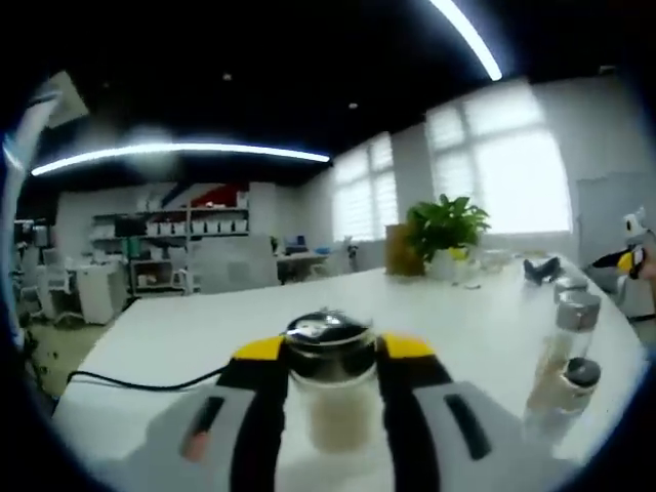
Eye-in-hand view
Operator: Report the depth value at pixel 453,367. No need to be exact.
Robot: around 23 centimeters
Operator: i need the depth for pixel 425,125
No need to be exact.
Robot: around 249 centimeters
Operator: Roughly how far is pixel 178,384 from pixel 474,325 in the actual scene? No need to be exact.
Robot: around 52 centimeters
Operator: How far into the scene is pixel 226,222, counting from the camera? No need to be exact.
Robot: around 442 centimeters
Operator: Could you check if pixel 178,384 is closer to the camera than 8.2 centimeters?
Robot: no
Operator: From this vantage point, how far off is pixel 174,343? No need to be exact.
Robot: around 30 centimeters
